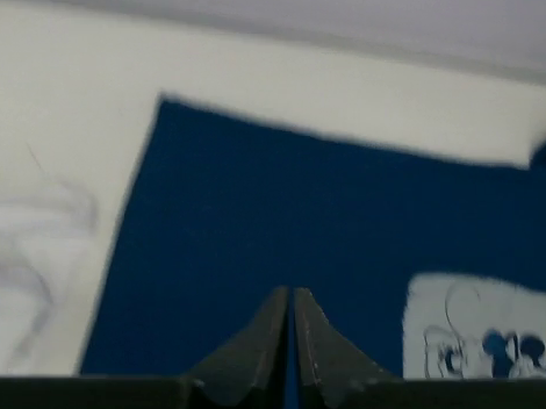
how far in front of the tool tip is the blue cloth at (243, 208), along the approach -> approx. 216 mm
State the lateral offset of the blue cloth at (243, 208) with respect to the gripper tips. -> left by 46 mm
